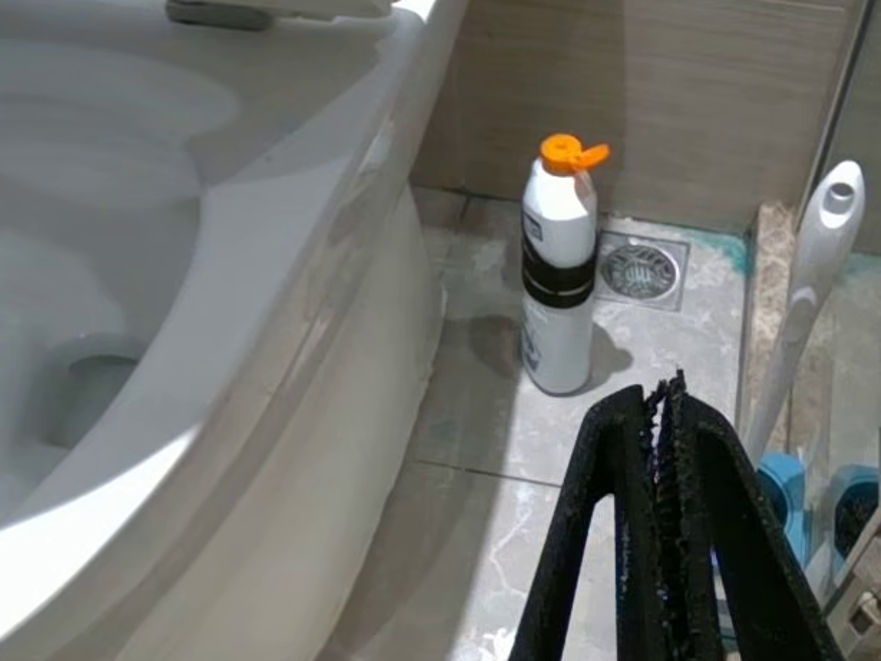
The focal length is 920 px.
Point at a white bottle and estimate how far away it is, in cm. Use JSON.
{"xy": [560, 188], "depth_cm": 72.2}
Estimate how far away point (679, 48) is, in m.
0.869
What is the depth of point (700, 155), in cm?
96.9
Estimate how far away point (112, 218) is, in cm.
58.8
